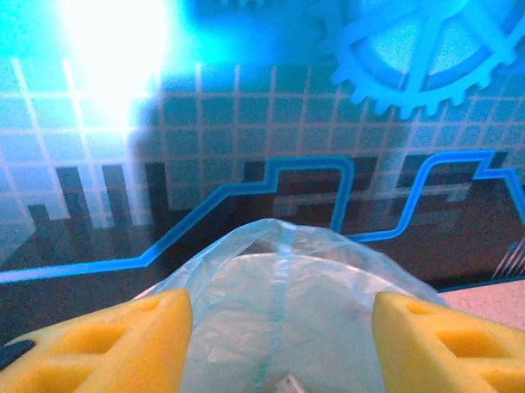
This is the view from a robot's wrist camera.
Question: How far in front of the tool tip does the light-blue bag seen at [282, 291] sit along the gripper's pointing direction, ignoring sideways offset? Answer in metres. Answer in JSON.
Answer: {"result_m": 0.130}

